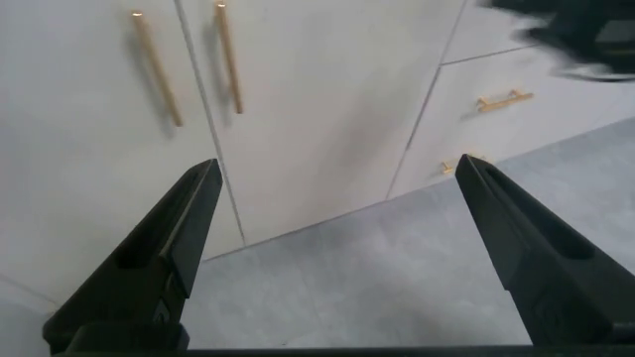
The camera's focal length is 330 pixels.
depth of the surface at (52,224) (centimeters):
49.4
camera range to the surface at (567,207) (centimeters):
107.8
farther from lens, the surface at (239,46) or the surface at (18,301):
surface at (18,301)
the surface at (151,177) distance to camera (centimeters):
49.8
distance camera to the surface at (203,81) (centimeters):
40.6
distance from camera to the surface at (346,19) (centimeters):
41.5
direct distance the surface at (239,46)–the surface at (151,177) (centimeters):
25.1
